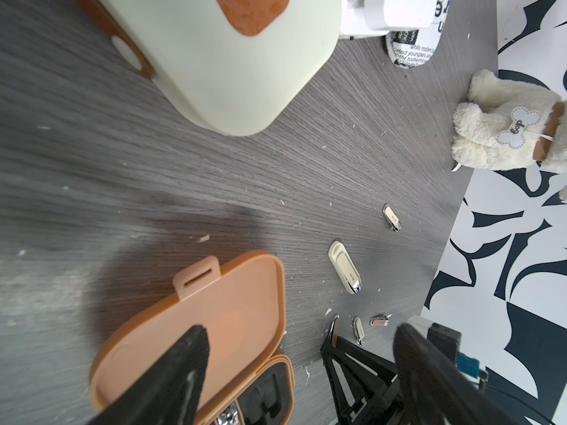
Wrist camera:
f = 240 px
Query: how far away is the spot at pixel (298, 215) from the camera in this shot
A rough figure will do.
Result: The distance from the camera to the spot at pixel (298, 215) is 20 centimetres.
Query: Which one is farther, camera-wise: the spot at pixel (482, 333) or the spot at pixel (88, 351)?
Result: When the spot at pixel (482, 333) and the spot at pixel (88, 351) are compared by camera distance, the farther is the spot at pixel (482, 333).
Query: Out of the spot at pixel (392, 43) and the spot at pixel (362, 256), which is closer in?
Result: In the depth comparison of the spot at pixel (392, 43) and the spot at pixel (362, 256), the closer one is the spot at pixel (392, 43).
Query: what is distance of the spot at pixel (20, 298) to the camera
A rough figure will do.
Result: The spot at pixel (20, 298) lies at roughly 10 centimetres from the camera.
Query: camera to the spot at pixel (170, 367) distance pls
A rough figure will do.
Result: From the viewpoint of this photo, the spot at pixel (170, 367) is 7 centimetres away.
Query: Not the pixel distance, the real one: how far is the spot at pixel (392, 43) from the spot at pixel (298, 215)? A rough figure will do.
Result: The direct distance between the spot at pixel (392, 43) and the spot at pixel (298, 215) works out to 16 centimetres.
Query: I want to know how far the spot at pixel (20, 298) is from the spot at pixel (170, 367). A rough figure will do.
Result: The direct distance between the spot at pixel (20, 298) and the spot at pixel (170, 367) works out to 8 centimetres.
